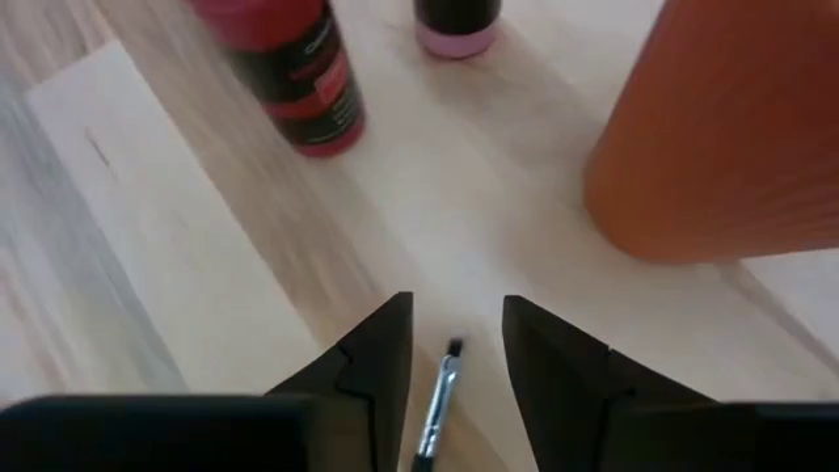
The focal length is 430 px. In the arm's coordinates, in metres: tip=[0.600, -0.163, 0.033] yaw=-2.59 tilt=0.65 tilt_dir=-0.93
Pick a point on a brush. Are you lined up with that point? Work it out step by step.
Brush: pixel (439, 403)
Where the gripper would land, going straight down: (458, 323)
Gap right in the image ≈ -0.007 m
Gap up in the image ≈ -0.025 m
Image right, in the arm's axes = (cos(yaw), sin(yaw)) = (cos(-2.59), sin(-2.59)) = (-0.852, -0.524)
Image up, in the arm's axes = (-sin(yaw), cos(yaw)) = (0.524, -0.852)
Move = gap right × image right + gap up × image up = -0.007 × (-0.852, -0.524) + (-0.025) × (0.524, -0.852) = (-0.007, 0.025) m
Goal = tip + move = (0.600, -0.163) + (-0.007, 0.025) = (0.593, -0.138) m
Distance to move = √((-0.007)² + 0.025²) = 0.026 m
Lined up (within 0.02 m)? 0.026 ≥ 0.02, so no
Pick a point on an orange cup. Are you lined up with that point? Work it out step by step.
Orange cup: pixel (728, 125)
Where the gripper would land, going straight down: (458, 323)
Gap right in the image ≈ 0.043 m
Gap up in the image ≈ 0.025 m
Image right, in the arm's axes = (cos(yaw), sin(yaw)) = (cos(-2.59), sin(-2.59)) = (-0.852, -0.524)
Image up, in the arm's axes = (-sin(yaw), cos(yaw)) = (0.524, -0.852)
Move = gap right × image right + gap up × image up = 0.043 × (-0.852, -0.524) + 0.025 × (0.524, -0.852) = (-0.024, -0.044) m
Goal = tip + move = (0.600, -0.163) + (-0.024, -0.044) = (0.576, -0.207) m
Distance to move = √((-0.024)² + (-0.044)²) = 0.050 m
Lined up (within 0.02 m)? 0.050 ≥ 0.02, so no
